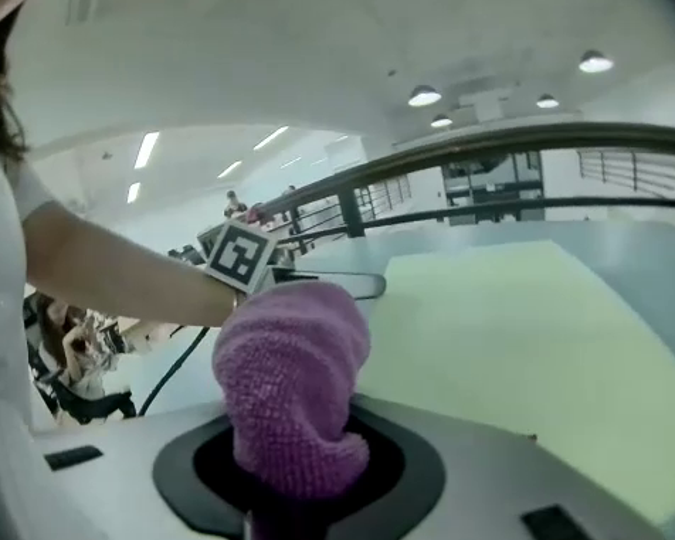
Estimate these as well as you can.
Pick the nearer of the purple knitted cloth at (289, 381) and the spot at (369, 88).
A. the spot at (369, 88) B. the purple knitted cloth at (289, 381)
B. the purple knitted cloth at (289, 381)
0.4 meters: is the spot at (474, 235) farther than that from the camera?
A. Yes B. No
A. Yes
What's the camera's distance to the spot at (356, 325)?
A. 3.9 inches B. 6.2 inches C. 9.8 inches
A. 3.9 inches
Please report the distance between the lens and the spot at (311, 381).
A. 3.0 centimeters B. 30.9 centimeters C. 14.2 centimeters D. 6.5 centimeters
D. 6.5 centimeters
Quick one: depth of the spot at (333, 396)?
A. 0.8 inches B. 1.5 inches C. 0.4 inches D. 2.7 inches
D. 2.7 inches
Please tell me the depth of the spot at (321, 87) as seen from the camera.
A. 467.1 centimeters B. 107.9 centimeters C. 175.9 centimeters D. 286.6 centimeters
D. 286.6 centimeters
